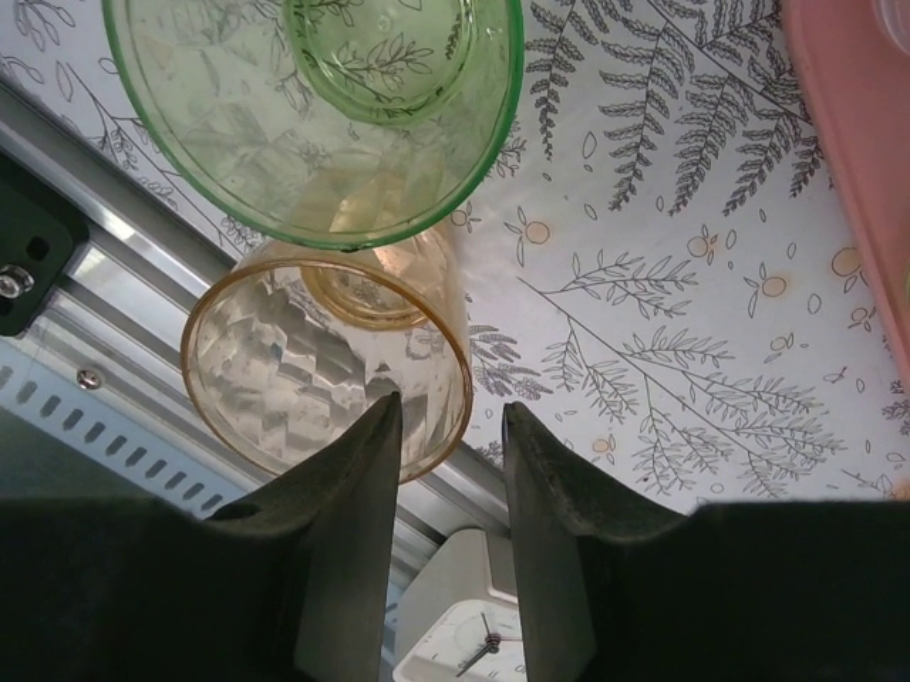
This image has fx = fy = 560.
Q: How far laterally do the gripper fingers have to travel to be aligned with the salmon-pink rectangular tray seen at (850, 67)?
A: For the salmon-pink rectangular tray seen at (850, 67): 4.4 inches to the right.
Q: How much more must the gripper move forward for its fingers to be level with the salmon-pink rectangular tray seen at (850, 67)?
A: About 3.1 inches along the axis.
